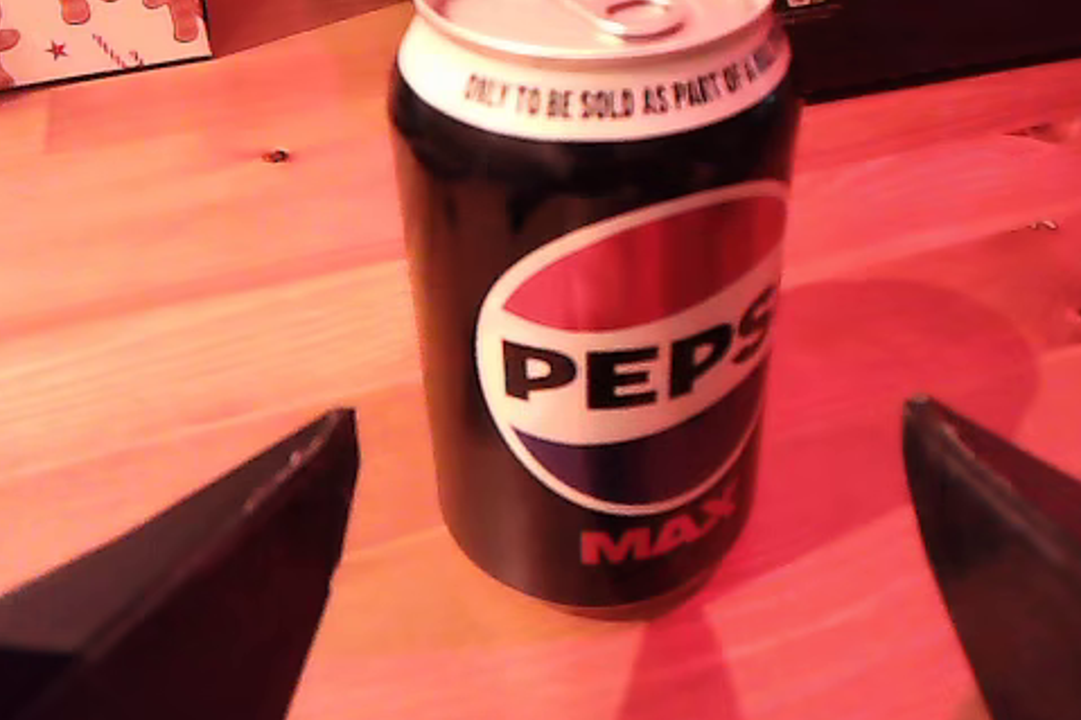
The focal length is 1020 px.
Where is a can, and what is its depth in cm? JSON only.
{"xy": [594, 107], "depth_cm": 13.3}
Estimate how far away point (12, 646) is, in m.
0.071
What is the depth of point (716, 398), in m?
0.164
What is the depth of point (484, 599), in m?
0.196
